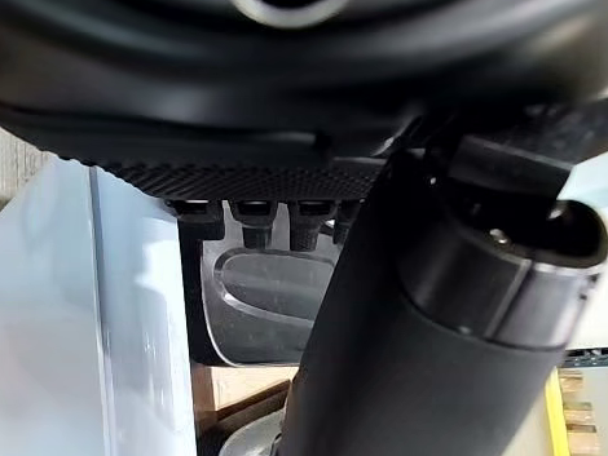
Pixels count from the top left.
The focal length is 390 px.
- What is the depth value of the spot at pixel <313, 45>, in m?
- Around 0.046m.
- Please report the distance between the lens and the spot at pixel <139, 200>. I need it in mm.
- Around 143mm.
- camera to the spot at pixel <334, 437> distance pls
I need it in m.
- Around 0.058m.
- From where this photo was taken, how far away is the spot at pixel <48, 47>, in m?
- Around 0.047m.
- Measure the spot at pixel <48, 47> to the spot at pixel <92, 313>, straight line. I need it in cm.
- Around 12.1cm.
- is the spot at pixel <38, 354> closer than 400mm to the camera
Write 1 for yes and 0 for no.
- 1
